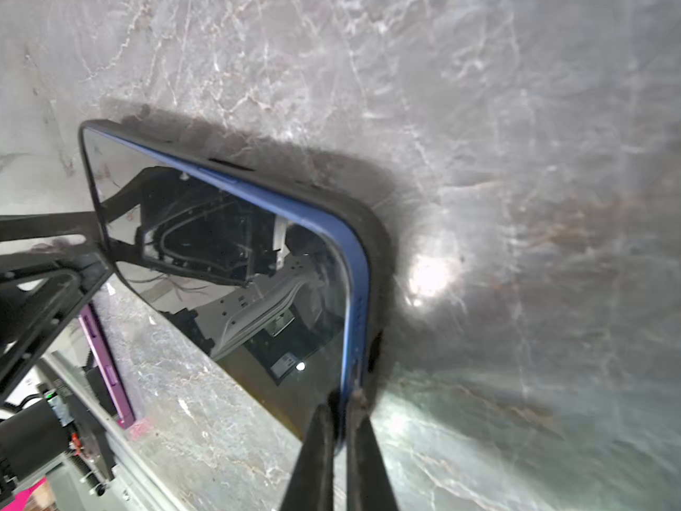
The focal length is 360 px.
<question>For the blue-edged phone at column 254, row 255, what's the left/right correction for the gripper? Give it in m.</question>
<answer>From here, 0.024 m to the left.</answer>
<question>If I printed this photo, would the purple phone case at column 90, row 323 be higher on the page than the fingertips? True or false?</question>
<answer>True.</answer>
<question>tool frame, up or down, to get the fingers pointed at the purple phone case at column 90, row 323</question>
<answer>It's down in the gripper's frame.</answer>
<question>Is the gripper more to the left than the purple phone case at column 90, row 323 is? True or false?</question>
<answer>false</answer>
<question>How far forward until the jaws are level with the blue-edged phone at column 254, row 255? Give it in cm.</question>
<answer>2.9 cm forward.</answer>
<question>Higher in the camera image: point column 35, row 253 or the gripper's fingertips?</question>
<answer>In the camera image, point column 35, row 253 appears higher than the gripper's fingertips.</answer>
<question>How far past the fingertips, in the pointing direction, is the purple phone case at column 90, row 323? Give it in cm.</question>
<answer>It's 14.2 cm.</answer>
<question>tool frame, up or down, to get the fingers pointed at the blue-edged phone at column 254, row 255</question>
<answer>It's up in the gripper's frame.</answer>
